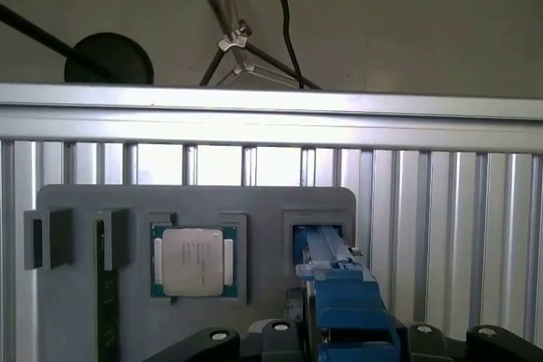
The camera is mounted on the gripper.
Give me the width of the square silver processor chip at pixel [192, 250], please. Around 3.7 cm.
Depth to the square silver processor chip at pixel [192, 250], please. Around 22.5 cm.
